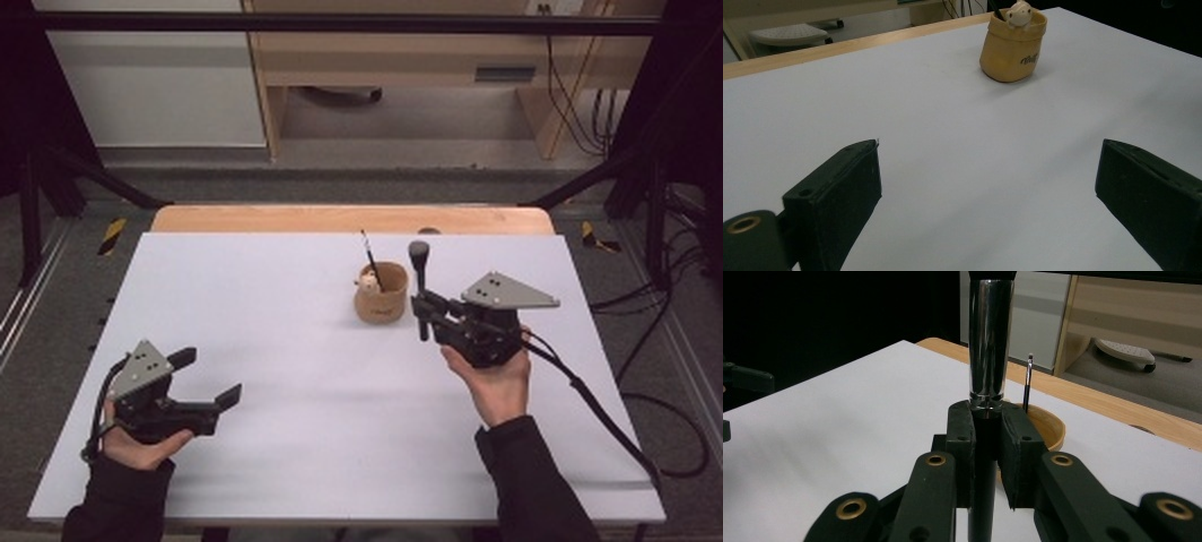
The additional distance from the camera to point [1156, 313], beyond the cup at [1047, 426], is eighty-three centimetres.
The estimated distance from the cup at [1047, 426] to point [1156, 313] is one hundred twenty-two centimetres.
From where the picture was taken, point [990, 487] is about ten centimetres away.
